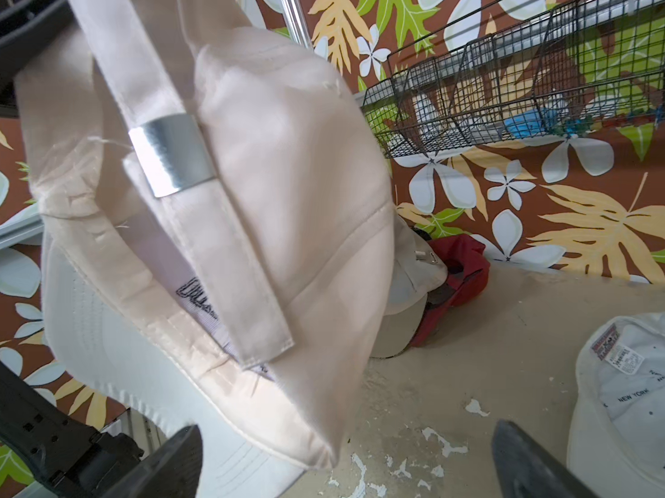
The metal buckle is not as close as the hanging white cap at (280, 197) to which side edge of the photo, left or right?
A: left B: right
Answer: B
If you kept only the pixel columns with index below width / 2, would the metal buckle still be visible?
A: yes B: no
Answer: A
